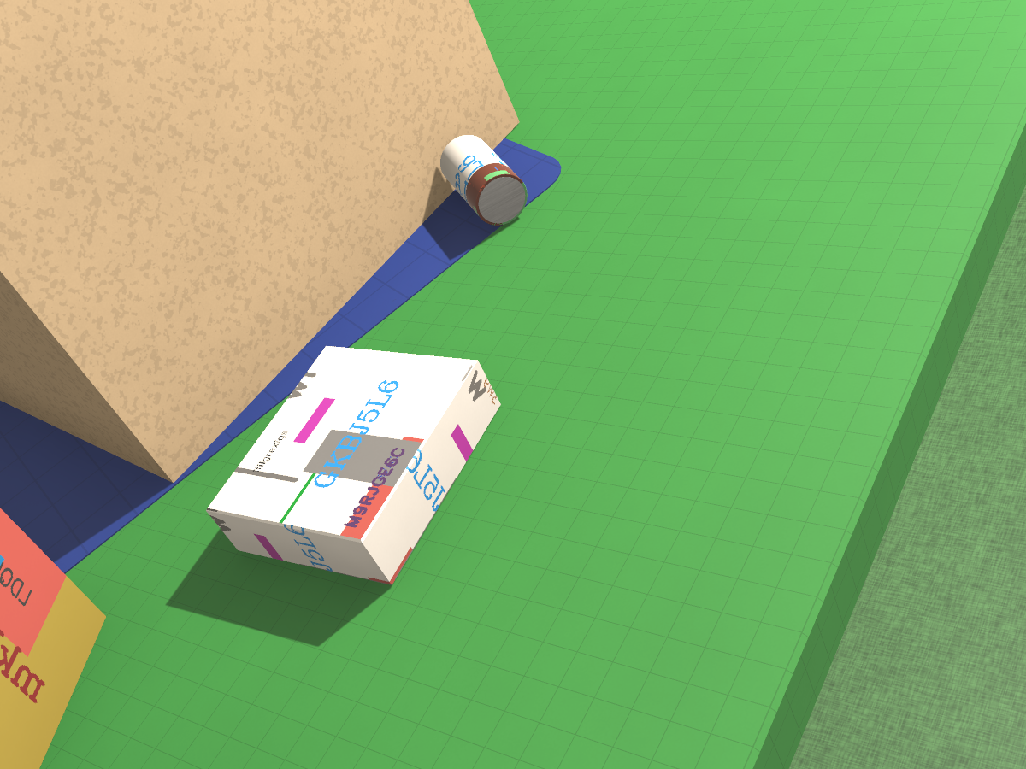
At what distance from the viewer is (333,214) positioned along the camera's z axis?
0.57m

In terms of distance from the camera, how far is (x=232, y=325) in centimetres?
54.6

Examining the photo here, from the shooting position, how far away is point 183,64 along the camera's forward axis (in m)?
0.50

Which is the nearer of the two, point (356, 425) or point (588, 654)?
point (588, 654)

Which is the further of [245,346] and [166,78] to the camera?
[245,346]

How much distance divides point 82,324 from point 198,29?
0.13 m

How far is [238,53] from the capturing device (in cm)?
51.8

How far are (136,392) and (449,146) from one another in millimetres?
196

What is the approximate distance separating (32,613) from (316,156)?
0.23 metres

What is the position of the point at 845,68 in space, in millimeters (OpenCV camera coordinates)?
(155, -147, 583)

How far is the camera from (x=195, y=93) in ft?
1.66

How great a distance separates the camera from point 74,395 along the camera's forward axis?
1.751 feet

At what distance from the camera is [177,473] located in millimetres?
541

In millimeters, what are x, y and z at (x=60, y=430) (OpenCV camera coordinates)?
(-218, 22, 602)

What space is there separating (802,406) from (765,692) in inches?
4.54

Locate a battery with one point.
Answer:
(483,179)

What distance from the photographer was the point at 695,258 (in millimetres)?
523

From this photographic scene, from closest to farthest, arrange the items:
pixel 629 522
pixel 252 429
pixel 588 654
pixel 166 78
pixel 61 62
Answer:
1. pixel 588 654
2. pixel 629 522
3. pixel 61 62
4. pixel 166 78
5. pixel 252 429
